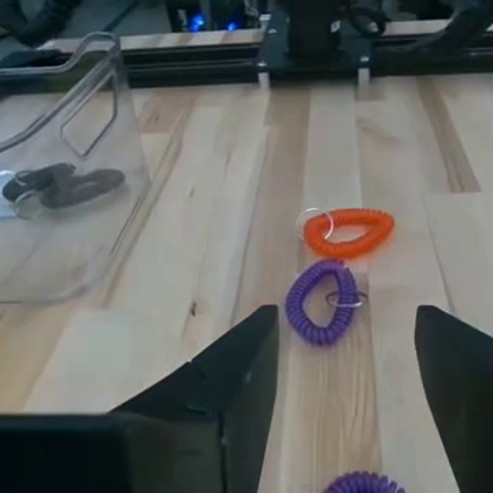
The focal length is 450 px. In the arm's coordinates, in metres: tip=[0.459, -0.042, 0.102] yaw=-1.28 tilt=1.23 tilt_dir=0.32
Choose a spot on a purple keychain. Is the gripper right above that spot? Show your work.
Purple keychain: at (322, 301)
Where the gripper would land: below the picture
Gap right in the picture ≈ -0.014 m
Gap up in the picture ≈ 0.111 m
Picture right, in the arm's axes = (cos(yaw), sin(yaw)) = (cos(-1.28), sin(-1.28)) = (0.287, -0.958)
Picture up, in the arm's axes = (-sin(yaw), cos(yaw)) = (0.958, 0.287)
Move = gap right · picture right + gap up · picture up = -0.014 · (0.287, -0.958) + 0.111 · (0.958, 0.287) = (0.102, 0.045) m
New position = tip + move = (0.459, -0.042) + (0.102, 0.045) = (0.561, 0.003) m
Length of the move = √(0.102² + 0.045²) = 0.111 m
Lined up (within 0.02 m)? 0.111 ≥ 0.02, so no
